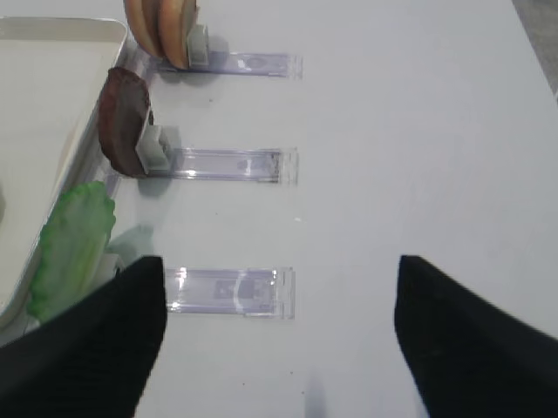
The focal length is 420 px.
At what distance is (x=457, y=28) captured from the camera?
0.535 metres

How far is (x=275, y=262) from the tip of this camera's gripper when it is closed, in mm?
227

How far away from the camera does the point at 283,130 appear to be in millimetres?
434

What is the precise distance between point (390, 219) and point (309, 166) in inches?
3.58

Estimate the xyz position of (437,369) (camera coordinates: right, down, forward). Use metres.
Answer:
(0.035, 0.039, 0.095)

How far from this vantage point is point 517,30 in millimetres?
535

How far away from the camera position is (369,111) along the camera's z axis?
0.450 m

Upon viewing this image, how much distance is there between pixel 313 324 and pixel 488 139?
0.260 metres

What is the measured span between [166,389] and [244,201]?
0.162 metres

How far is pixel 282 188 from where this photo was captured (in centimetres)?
39.1

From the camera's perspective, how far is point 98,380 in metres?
0.081

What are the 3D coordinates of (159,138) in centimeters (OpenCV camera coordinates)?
(-10.8, -5.1, 37.5)

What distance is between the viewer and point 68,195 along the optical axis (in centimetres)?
26.6

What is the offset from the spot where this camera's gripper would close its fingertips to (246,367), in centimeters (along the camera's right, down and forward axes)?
(-2.4, 9.6, 17.9)

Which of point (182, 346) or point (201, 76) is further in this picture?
point (201, 76)

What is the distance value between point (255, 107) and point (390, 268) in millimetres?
219

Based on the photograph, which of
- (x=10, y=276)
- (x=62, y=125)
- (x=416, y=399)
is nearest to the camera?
(x=416, y=399)

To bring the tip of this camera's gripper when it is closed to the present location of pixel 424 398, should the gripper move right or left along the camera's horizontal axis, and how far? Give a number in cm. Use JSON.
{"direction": "right", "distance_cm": 3.5}

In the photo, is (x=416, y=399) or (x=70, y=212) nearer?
(x=70, y=212)

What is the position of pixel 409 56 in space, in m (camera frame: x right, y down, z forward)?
(0.150, -0.164, 0.502)

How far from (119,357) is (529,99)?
0.495 metres

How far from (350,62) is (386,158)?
14.6 cm

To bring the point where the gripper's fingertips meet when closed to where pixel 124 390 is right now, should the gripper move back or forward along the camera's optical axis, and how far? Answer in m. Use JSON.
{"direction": "back", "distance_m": 0.028}

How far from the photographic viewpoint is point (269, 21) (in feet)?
1.770

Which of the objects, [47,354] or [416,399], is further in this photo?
[416,399]

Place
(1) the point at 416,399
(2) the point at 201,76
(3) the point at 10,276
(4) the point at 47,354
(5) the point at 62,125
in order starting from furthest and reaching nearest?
(2) the point at 201,76 → (5) the point at 62,125 → (3) the point at 10,276 → (1) the point at 416,399 → (4) the point at 47,354

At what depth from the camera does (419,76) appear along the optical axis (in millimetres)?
481
